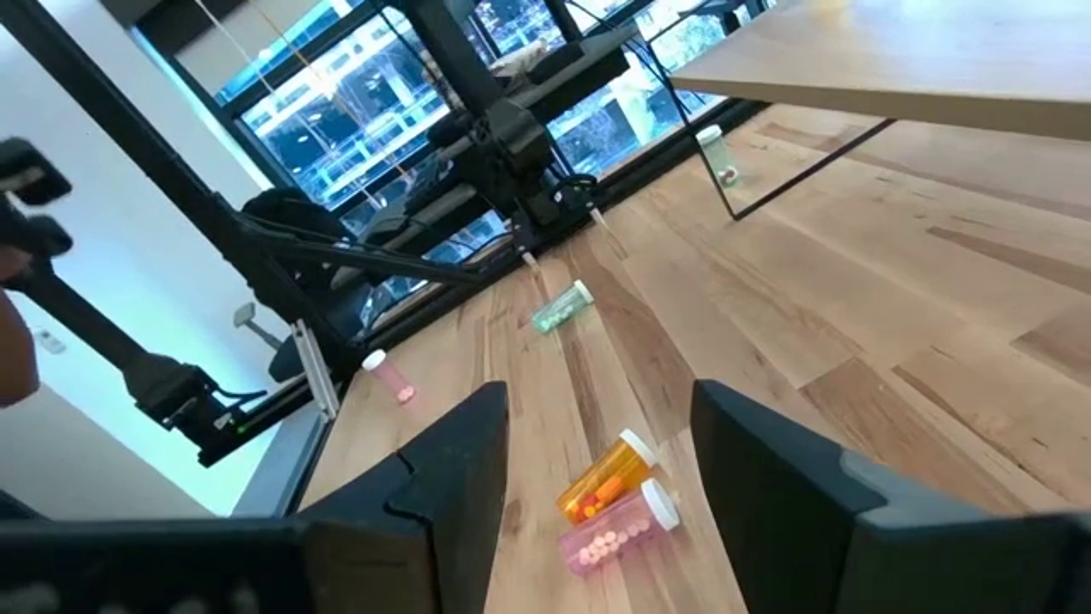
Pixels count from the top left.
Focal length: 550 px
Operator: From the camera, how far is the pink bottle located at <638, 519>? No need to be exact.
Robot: Estimated at 0.30 m.
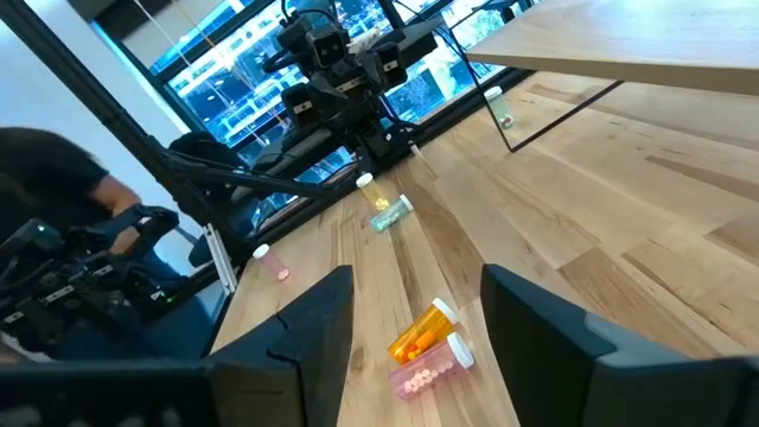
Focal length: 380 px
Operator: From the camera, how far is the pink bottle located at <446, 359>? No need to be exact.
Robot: Estimated at 0.30 m.
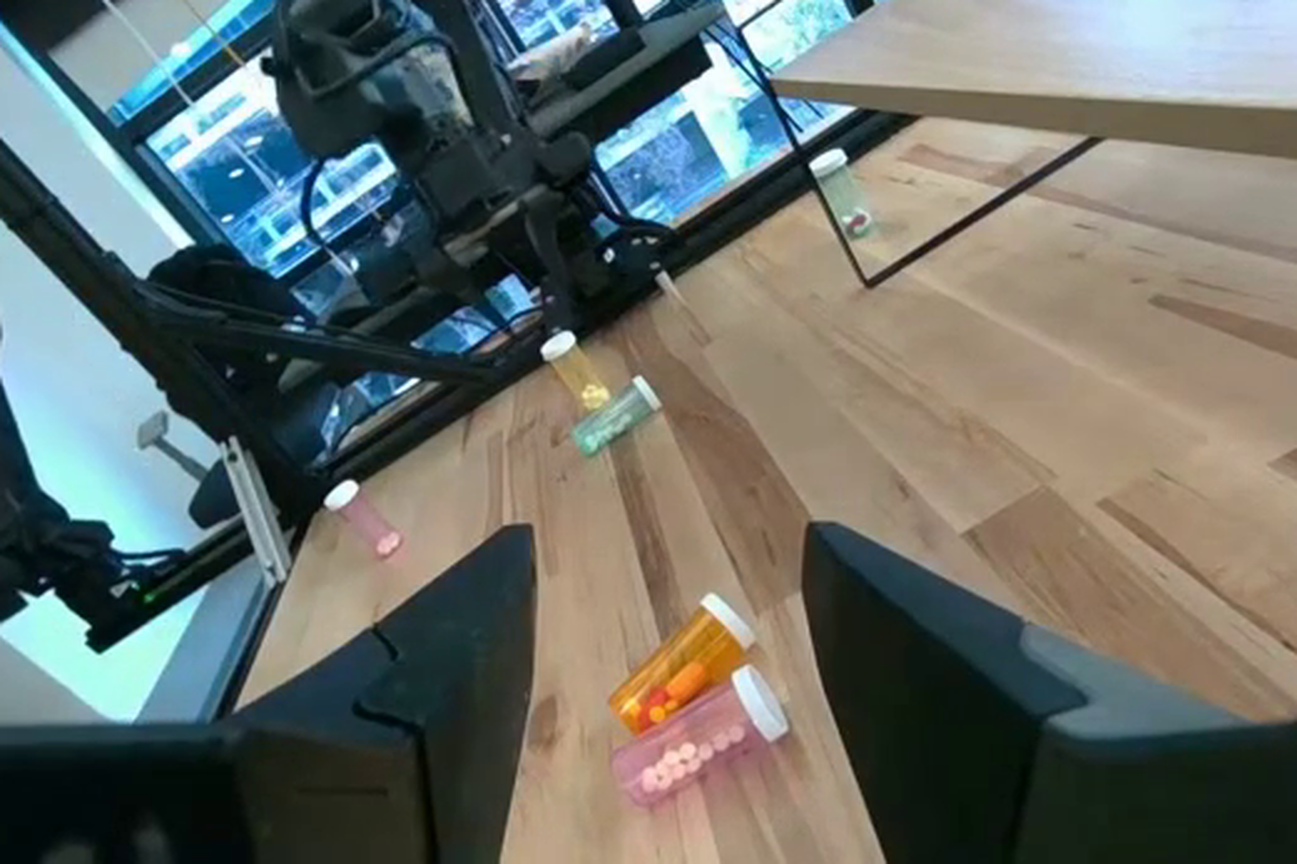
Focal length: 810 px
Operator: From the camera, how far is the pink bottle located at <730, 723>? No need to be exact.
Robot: Estimated at 0.30 m.
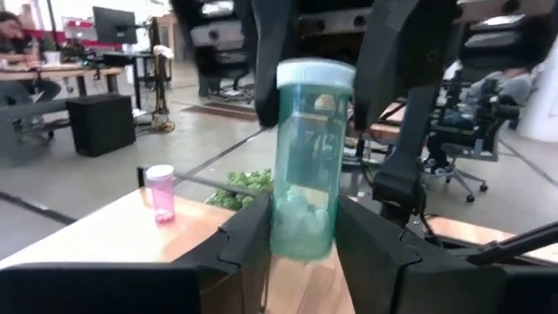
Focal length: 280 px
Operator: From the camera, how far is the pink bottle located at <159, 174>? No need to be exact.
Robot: Estimated at 0.31 m.
